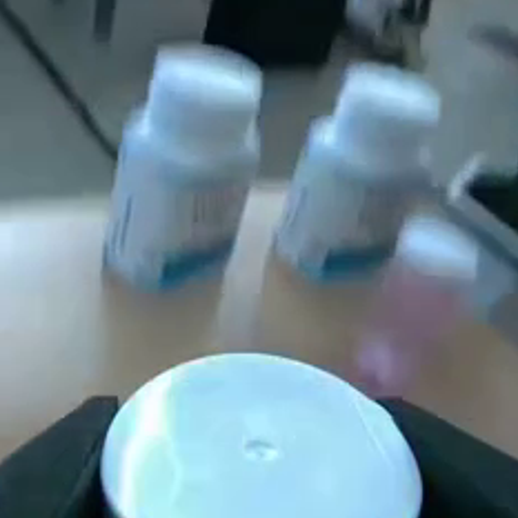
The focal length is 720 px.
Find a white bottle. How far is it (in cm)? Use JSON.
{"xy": [185, 170], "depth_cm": 26.5}
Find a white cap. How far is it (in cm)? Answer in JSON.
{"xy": [205, 81], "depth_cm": 26.6}
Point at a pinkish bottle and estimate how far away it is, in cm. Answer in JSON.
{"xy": [423, 292], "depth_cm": 24.0}
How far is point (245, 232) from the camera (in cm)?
33.8
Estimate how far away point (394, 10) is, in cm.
430.4
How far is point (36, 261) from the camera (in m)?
0.288
